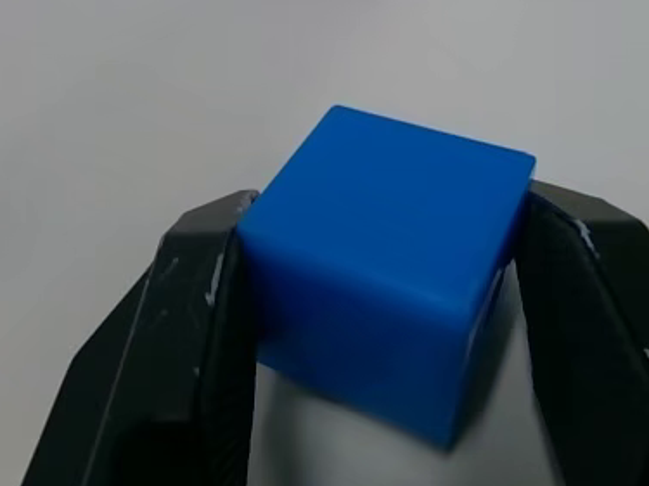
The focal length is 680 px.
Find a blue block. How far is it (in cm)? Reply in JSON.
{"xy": [390, 258], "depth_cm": 7.6}
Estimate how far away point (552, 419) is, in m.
0.08
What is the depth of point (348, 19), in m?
0.16
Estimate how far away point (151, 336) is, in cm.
6.4
